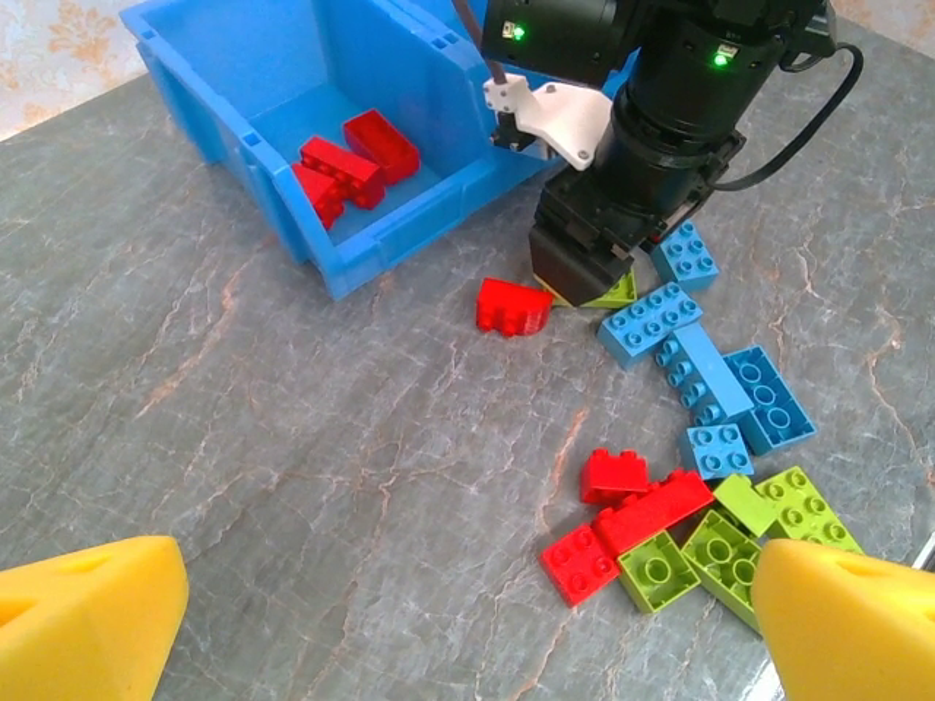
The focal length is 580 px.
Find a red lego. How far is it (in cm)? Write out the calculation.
Position in the image: (579, 565)
Edge pixels: (554, 582), (603, 548)
Span in pixels = √((603 - 554)² + (582 - 548)²) = 60 px
Real span ≈ 3.2 cm
Depth = focal length × real span / span in pixels = 580 × 3.2 / 60 = 30.9 cm
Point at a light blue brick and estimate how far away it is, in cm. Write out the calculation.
Position in the image: (637, 327)
Edge pixels: (608, 350), (685, 295)
Span in pixels = √((685 - 608)² + (350 - 295)²) = 95 px
Real span ≈ 6.7 cm
Depth = focal length × real span / span in pixels = 580 × 6.7 / 95 = 40.9 cm
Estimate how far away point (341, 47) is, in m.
0.474
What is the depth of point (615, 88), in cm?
44.0
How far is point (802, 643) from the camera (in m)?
0.081
